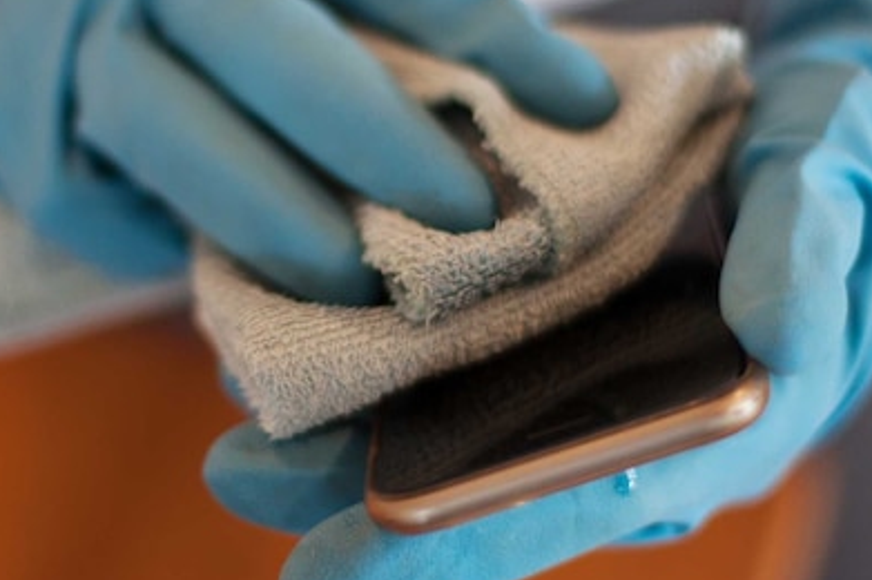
Question: Measure the straight-line distance from the mobile phone located at x=567, y=404 to the microfiber cloth located at x=299, y=349. Roughly is fine. Tell me briefly.
Answer: roughly 49mm

Question: Measure the straight-line distance from pixel x=761, y=313 to pixel x=293, y=74. Roughly is fine. Tell me briefly.
Answer: roughly 111mm

Question: Measure the straight-line distance from pixel x=179, y=523 to pixel x=143, y=453. Roughly is fine. Tell me briefly.
Answer: roughly 27mm

